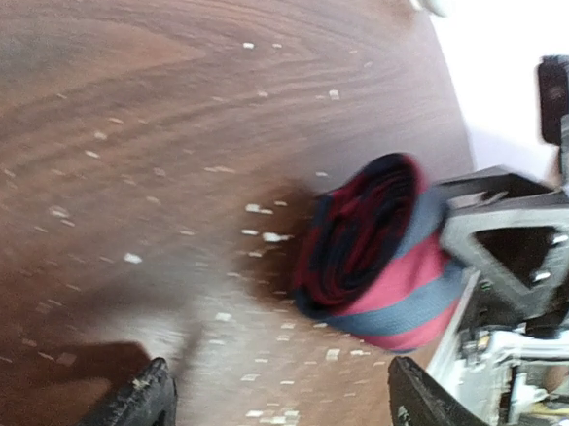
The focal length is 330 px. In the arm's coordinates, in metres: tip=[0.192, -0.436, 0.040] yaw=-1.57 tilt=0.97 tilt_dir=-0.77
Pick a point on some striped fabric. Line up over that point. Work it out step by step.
Striped fabric: pixel (374, 277)
Spot straight below the gripper: (223, 356)
Gap right in the picture ~ 0.038 m
Gap up in the picture ~ 0.030 m
Picture right, in the arm's axes = (cos(yaw), sin(yaw)) = (cos(-1.57), sin(-1.57)) = (0.001, -1.000)
Picture up, in the arm's axes = (-sin(yaw), cos(yaw)) = (1.000, 0.001)
Move = gap right * picture right + gap up * picture up = 0.038 * (0.001, -1.000) + 0.030 * (1.000, 0.001) = (0.030, -0.038) m
Target = tip + move = (0.192, -0.436) + (0.030, -0.038) = (0.222, -0.474) m
Distance to move = sqrt(0.030**2 + (-0.038)**2) = 0.048 m
Lined up before moving (within 0.02 m)? 0.048 >= 0.02, so no
